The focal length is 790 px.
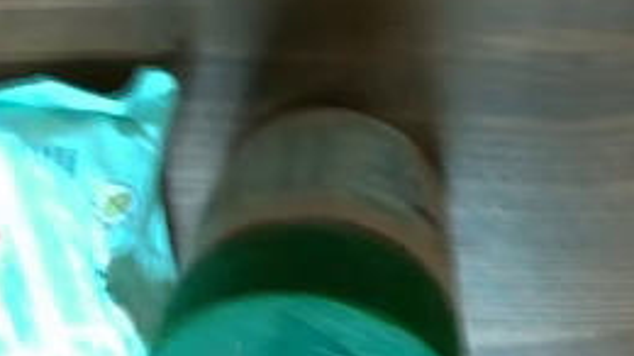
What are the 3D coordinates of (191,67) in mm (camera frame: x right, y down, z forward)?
(-34, -30, 212)

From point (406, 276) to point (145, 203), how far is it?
3.14 inches

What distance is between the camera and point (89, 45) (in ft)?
0.69

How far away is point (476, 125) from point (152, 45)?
3.53 inches

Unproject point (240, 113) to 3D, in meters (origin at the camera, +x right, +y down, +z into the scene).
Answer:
(-0.021, -0.018, 0.217)

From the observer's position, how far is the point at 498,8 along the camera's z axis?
0.20 metres

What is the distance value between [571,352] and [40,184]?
6.45 inches

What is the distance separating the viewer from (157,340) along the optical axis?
0.508ft

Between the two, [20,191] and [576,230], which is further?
[576,230]

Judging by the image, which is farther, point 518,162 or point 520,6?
point 518,162

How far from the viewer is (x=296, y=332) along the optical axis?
0.15 meters

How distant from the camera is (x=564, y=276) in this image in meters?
0.23

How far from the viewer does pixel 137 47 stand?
211mm

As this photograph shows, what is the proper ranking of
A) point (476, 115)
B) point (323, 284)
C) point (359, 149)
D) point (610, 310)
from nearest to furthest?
1. point (323, 284)
2. point (359, 149)
3. point (476, 115)
4. point (610, 310)

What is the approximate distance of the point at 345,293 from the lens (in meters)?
0.14

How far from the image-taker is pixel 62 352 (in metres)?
0.23

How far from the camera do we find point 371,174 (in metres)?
0.18

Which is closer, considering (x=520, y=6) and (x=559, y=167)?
(x=520, y=6)

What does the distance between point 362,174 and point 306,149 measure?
0.059ft

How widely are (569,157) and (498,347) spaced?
68 millimetres

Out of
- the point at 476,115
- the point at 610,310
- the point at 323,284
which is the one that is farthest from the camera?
the point at 610,310

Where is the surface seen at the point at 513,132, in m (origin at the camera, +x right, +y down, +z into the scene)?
(0.053, -0.012, 0.213)

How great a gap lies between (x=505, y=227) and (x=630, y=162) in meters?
0.04
